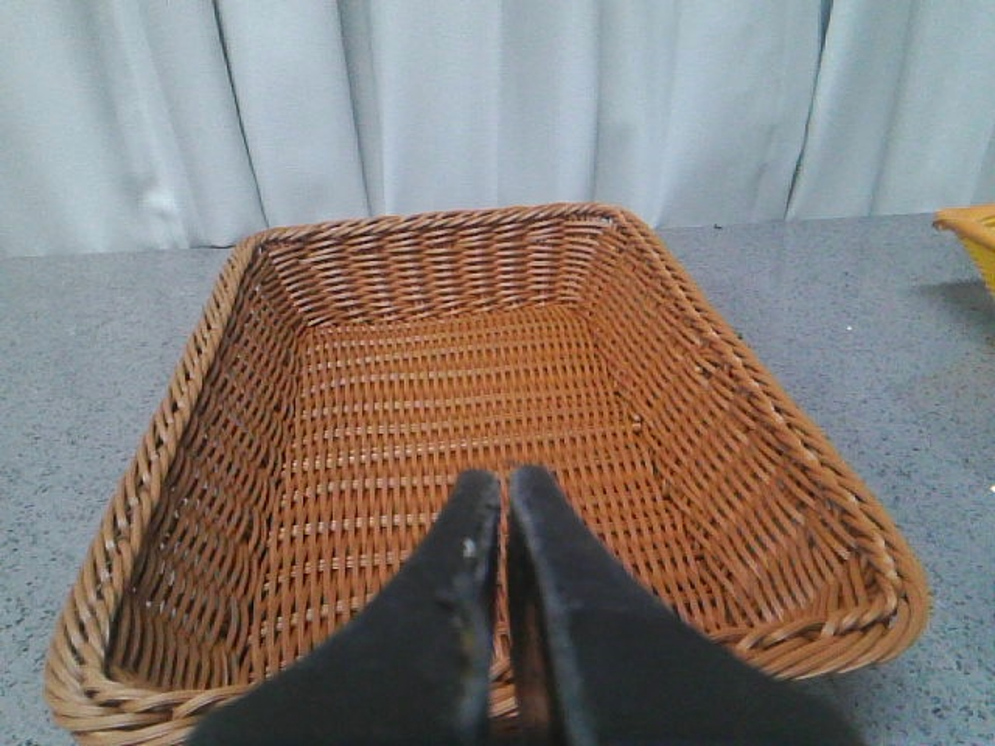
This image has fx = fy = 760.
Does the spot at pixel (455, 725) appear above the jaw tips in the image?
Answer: No.
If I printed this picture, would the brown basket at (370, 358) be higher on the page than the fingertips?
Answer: Yes.
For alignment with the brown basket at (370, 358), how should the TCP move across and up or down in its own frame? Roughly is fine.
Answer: Go 7 centimetres to the left and 9 centimetres down.
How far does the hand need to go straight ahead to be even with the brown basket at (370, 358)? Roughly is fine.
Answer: 31 centimetres forward.
